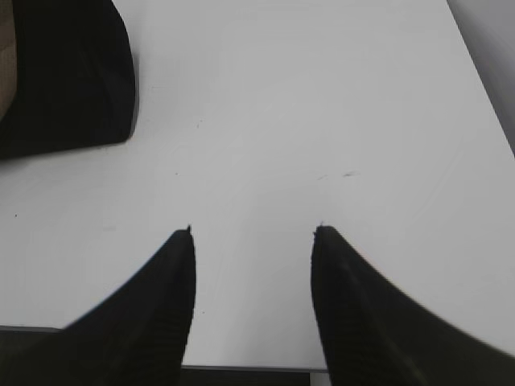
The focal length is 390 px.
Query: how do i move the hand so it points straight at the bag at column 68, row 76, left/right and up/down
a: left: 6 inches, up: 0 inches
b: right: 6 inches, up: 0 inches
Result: a
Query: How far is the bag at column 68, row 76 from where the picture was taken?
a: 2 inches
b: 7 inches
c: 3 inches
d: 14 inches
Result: d
